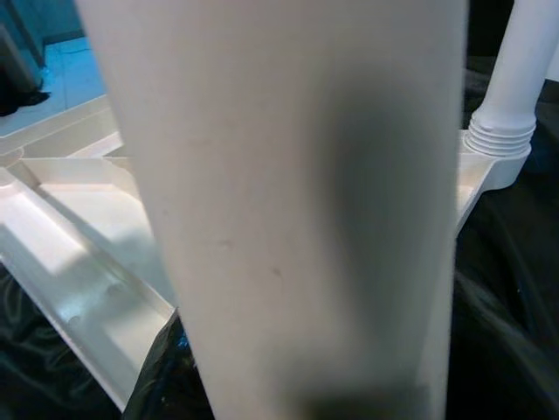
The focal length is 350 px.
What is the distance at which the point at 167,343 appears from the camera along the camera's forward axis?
6.4 centimetres

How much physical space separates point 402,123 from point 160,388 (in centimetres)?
5.7

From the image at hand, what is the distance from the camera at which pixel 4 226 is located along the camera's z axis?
10.46 inches

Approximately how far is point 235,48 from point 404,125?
26 mm

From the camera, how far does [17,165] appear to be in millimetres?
314

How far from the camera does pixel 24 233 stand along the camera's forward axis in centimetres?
25.9

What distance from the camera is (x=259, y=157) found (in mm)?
50

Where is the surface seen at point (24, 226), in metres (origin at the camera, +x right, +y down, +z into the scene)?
(-0.194, 0.015, 0.265)

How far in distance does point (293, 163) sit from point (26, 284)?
242 mm

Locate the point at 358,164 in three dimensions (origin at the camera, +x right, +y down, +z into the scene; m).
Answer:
(0.011, -0.006, 0.051)

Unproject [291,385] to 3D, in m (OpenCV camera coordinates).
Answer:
(0.002, 0.029, 0.057)

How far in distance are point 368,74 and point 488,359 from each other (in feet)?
0.168

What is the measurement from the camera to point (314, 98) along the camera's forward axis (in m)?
0.047

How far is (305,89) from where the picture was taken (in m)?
0.047

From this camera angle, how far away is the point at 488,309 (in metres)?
0.064

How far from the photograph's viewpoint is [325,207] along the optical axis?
5.3 cm

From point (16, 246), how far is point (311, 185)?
277mm
